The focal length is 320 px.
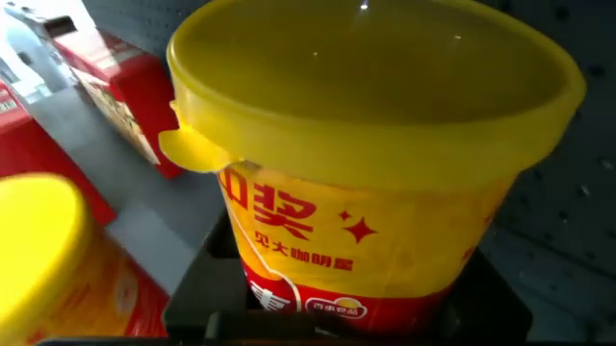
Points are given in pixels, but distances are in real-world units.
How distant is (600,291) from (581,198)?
0.083 metres

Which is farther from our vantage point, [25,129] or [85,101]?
[85,101]

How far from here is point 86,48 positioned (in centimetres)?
39.7

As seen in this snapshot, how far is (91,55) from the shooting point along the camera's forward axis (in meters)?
0.374

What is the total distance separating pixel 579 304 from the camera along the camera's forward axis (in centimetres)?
23.4

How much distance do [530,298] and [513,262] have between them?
0.045 m

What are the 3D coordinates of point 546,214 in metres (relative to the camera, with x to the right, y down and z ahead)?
(0.171, 0.030, 0.216)

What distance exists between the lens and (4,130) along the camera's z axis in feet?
0.890

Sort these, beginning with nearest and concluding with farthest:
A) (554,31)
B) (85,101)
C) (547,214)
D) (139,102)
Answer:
1. (554,31)
2. (547,214)
3. (139,102)
4. (85,101)

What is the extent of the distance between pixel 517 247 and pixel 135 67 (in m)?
0.405

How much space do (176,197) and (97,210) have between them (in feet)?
0.286

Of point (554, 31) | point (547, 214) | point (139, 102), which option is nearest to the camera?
point (554, 31)

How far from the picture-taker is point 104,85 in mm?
353

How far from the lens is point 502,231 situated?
0.812ft

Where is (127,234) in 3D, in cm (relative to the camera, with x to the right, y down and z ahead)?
(-21.4, 7.4, 37.1)

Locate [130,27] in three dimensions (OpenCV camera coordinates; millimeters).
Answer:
(-293, -244, 514)

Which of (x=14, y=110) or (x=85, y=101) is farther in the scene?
(x=85, y=101)

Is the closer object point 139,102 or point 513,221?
point 513,221

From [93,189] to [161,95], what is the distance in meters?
0.132

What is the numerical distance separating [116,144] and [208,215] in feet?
0.788

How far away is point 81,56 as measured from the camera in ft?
1.237

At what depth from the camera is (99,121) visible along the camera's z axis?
0.553 m

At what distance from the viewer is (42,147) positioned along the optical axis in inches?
11.57
